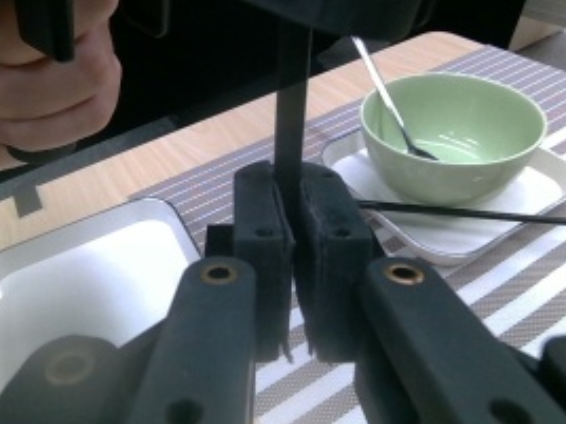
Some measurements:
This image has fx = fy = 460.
If you swept your gaze across the photo from one side edge to the other, which edge, right or left, should you start from to reach the tray seen at <85, 279> as early as possible?

Left

To grab the tray seen at <85, 279>, should the gripper move toward the right or left side of the image?

Left

